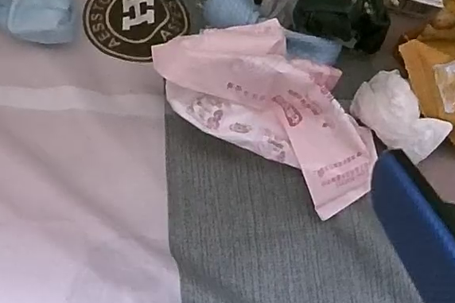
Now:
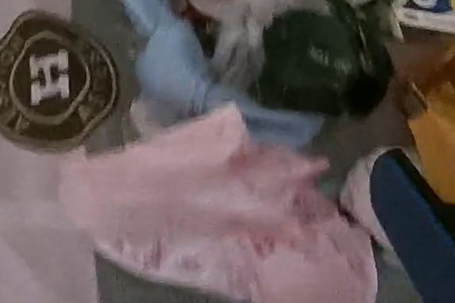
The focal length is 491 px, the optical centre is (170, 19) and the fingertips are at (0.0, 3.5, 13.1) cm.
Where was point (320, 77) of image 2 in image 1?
[336, 6]
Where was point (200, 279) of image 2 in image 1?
[247, 138]
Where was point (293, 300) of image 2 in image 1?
[315, 156]
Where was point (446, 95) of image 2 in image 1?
[428, 33]
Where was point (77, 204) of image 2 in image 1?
[154, 94]
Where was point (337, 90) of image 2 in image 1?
[348, 16]
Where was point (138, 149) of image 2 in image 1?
[207, 36]
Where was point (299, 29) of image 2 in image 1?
out of view
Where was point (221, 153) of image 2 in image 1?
[267, 44]
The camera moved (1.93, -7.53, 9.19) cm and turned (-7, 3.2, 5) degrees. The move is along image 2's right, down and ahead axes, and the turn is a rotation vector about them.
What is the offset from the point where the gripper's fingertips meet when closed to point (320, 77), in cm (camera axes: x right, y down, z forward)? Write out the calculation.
In image 1: (336, 6)
Lens distortion: small
Without the rotation = (336, 6) rotated by (7, -3.2, -5) degrees = (303, -67)
Shift in y = -67 - 77 = -144 px
Pixels from centre = -67 - 19 = -86 px
Depth = (focal length × move down - pixels from centre × move ahead) / shift = (491 × (-7.53) - (-86) × 9.19) / (-144) = (-3697.23 - (-790.34)) / (-144) = -2906.89 / (-144) = 20.2 cm
Right of the camera ≈ 6.4 cm
Down from the camera ≈ 2.5 cm
From the fingertips = (right, down, depth) - fingertips = (6.4, 2.5, 20.2) - (0.0, 3.5, 13.1) = (6.4, -1.0, 7.1) cm
Between the fingers? no
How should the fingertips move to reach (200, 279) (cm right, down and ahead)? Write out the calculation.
In image 1: (247, 138)
Lens distortion: too large to triangulate
Depth ≈ 17.9 cm
Right of the camera ≈ 1.2 cm
Down from the camera ≈ 10.6 cm
From the fingertips = (right, down, depth) - fingertips = (1.2, 10.6, 17.9) - (0.0, 3.5, 13.1) = (1.2, 7.1, 4.8) cm
Between the fingers? no
